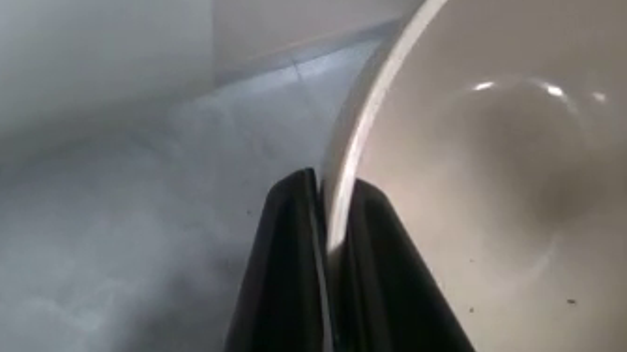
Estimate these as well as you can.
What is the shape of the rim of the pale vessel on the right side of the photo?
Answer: The visible part of the rim is a smooth, curved arc.
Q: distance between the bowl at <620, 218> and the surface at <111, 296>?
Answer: About 24.0 inches.
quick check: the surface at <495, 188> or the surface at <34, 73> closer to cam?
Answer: The surface at <495, 188>.
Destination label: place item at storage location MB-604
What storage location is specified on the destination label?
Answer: MB-604
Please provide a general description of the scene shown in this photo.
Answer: The photo shows a close view of two dark gripper fingers positioned on either side of the edge of a glossy, pale beige bowl. The bowl occupies the right side of the view and has a few small dark specks inside it. A smooth grey surface and paler vertical surfaces are visible on the left and in the background.
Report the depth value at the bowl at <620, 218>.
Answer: About 6.9 inches.
